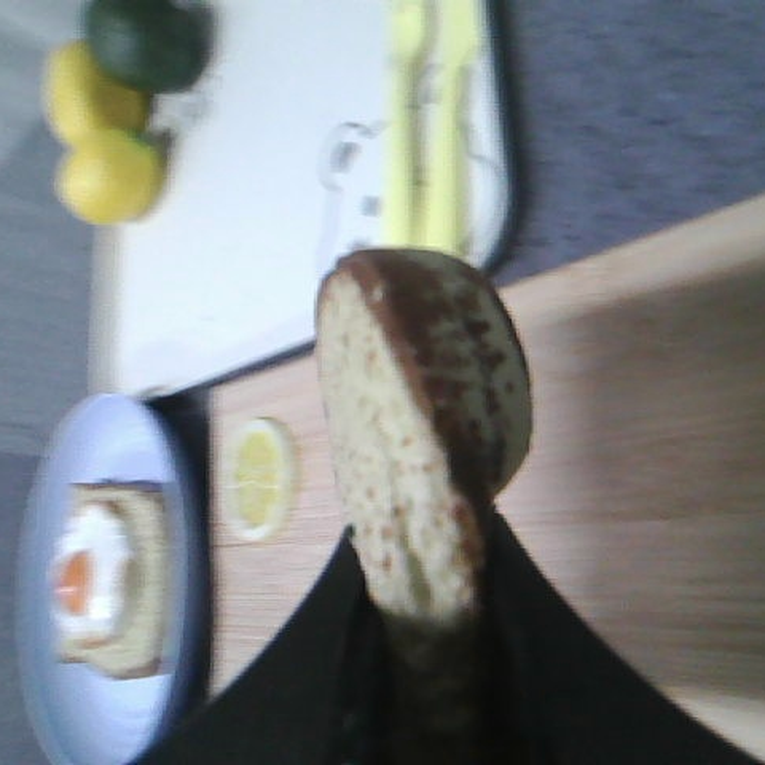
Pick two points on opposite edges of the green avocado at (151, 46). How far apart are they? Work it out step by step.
Actual span ≈ 7.6 cm
Endpoints: (90, 46), (209, 46)
Span in the image = 209 − 90 = 119 px
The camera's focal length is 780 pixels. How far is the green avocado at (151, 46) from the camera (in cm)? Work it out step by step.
Depth = focal length × actual span ÷ span in the image = 780 × 7.6 ÷ 119 = 49.8 cm
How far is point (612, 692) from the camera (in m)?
0.071
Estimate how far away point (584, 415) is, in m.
0.253
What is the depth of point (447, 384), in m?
0.091
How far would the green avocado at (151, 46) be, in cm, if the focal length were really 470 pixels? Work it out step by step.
Depth = focal length × actual span ÷ span in the image = 470 × 7.6 ÷ 119 = 30.0 cm
